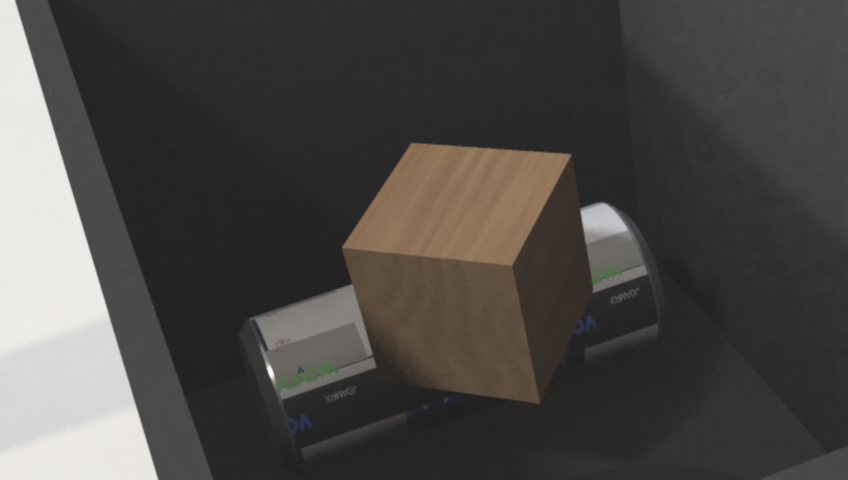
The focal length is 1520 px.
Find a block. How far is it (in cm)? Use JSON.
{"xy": [472, 270], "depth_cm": 40.9}
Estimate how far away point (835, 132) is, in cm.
40.0
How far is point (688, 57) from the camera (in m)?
0.48
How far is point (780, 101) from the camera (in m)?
0.42
